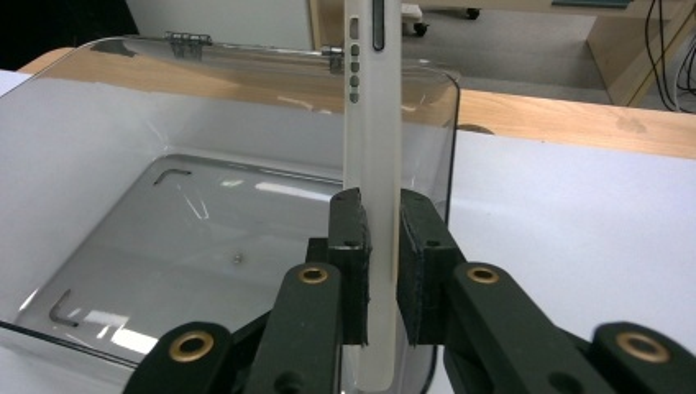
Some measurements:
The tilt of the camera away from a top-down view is 41 deg.
